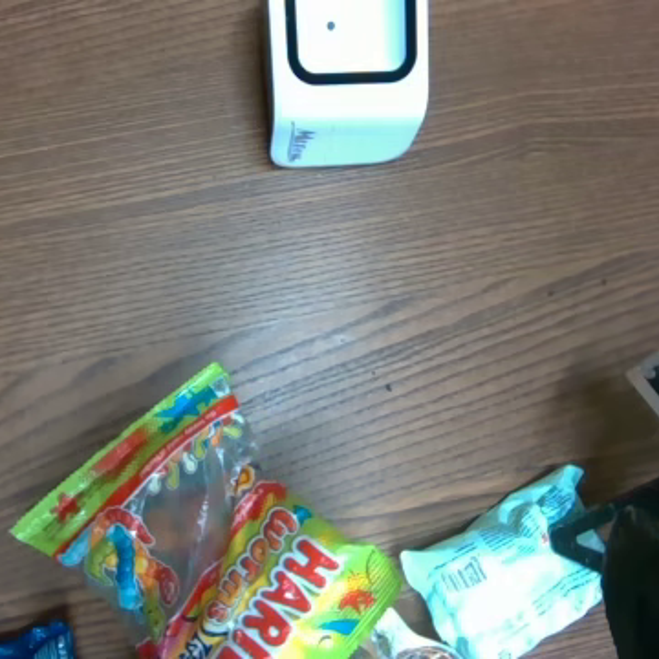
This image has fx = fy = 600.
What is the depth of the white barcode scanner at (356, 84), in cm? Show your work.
Actual size ≈ 8.8 cm
Endpoints: (270, 84), (427, 84)
Size in the image = 427 - 270 = 157 px
Depth = focal length * actual size / size in the image = 600 * 8.8 / 157 = 33.6 cm
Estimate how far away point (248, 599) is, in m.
0.290
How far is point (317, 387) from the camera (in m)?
0.365
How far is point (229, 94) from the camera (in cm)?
38.3
